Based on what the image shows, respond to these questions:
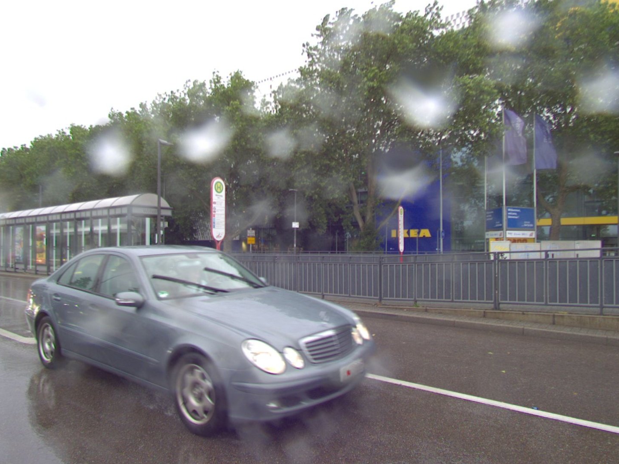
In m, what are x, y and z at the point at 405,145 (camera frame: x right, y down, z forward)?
(6.09, -5.40, 27.96)

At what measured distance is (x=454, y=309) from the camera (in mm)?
7665

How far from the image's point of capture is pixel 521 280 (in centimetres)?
718

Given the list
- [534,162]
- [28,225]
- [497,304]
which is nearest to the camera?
[497,304]

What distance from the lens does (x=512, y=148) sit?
30198 millimetres

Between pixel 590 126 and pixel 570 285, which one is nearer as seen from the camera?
pixel 570 285

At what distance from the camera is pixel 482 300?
7.54m

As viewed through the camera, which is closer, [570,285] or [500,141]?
[570,285]

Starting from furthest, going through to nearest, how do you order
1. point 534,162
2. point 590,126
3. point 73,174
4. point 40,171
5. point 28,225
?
point 40,171 > point 73,174 > point 534,162 > point 590,126 > point 28,225

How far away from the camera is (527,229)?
31356mm

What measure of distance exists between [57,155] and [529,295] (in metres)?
63.7

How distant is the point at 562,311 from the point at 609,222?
48298mm

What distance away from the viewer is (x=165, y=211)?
51.4ft

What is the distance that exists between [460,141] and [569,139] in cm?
1050

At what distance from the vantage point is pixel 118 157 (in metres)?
42.1

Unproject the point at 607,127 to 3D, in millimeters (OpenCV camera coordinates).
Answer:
(18875, -6469, 28743)

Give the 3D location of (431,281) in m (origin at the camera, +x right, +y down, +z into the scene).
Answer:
(2.22, 0.89, 7.99)

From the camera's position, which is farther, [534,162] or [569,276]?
[534,162]

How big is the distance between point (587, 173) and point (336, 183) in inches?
682

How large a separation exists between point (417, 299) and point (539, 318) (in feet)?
6.75

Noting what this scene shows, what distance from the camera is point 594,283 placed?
21.6 feet

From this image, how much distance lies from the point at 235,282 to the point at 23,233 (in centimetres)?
1996

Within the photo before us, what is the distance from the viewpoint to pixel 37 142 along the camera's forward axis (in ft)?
198
